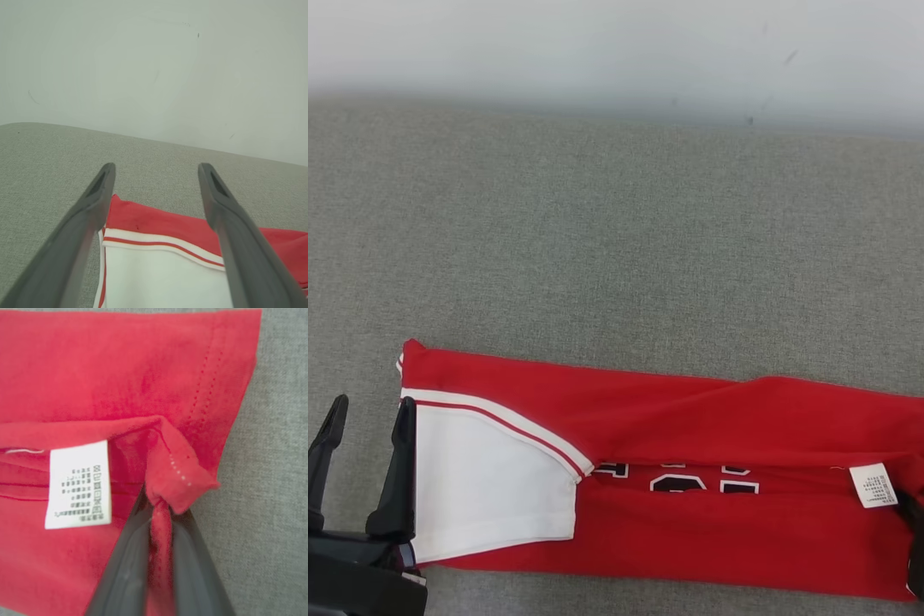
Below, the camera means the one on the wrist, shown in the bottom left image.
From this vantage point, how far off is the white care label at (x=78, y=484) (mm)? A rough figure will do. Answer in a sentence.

From the look of it, the white care label at (x=78, y=484) is 83 mm from the camera.

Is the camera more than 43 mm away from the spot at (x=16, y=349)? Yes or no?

yes

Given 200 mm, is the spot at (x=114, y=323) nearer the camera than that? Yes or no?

yes

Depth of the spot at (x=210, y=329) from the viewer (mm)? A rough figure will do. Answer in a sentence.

From the look of it, the spot at (x=210, y=329) is 79 mm from the camera.

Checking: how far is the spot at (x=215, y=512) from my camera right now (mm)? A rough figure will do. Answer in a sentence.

The camera is separated from the spot at (x=215, y=512) by 91 mm.

